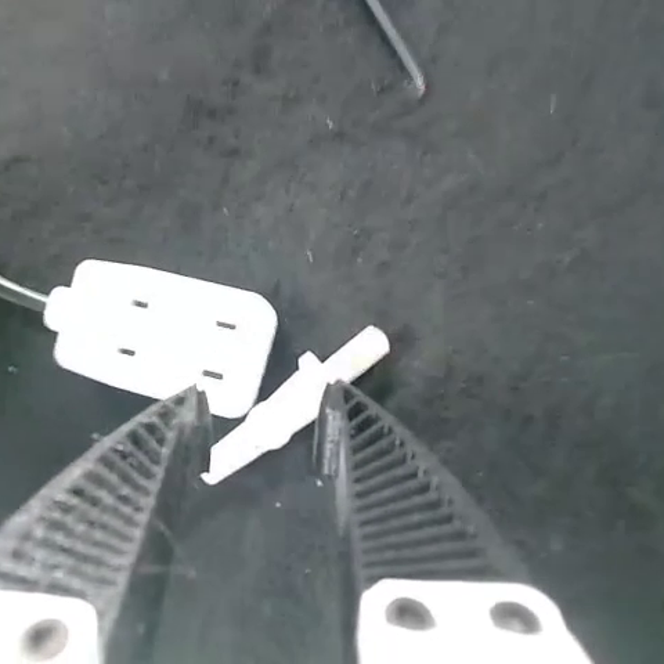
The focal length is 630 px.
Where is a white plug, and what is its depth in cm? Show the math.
Pixel: (144, 331)
Edge pixels: (48, 302), (265, 362)
Span in pixels = sqrt((265 - 48)**2 + (362 - 302)**2) = 225 px
Real span ~ 5.6 cm
Depth = focal length * real span / span in pixels = 630 * 5.6 / 225 = 15.7 cm
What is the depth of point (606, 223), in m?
0.15
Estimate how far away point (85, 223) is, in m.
0.17
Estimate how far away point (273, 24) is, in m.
0.17
